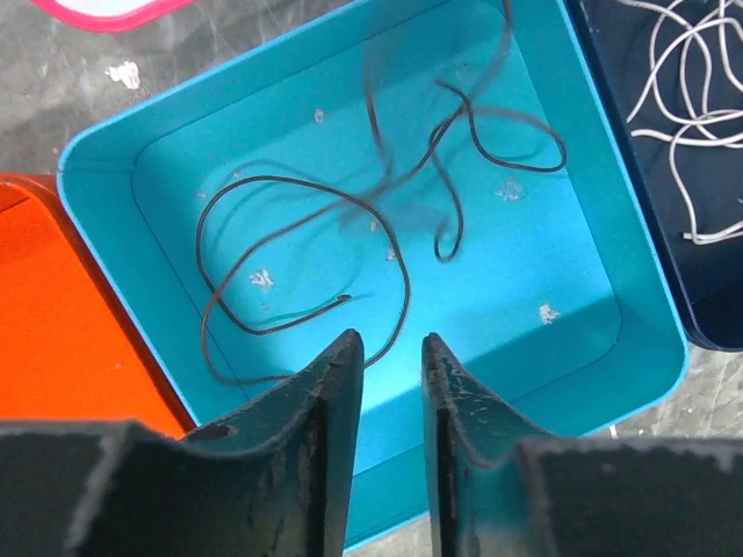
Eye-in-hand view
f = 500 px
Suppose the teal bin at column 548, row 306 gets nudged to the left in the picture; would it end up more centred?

Yes

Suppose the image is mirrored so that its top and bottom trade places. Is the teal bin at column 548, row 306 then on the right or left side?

Right

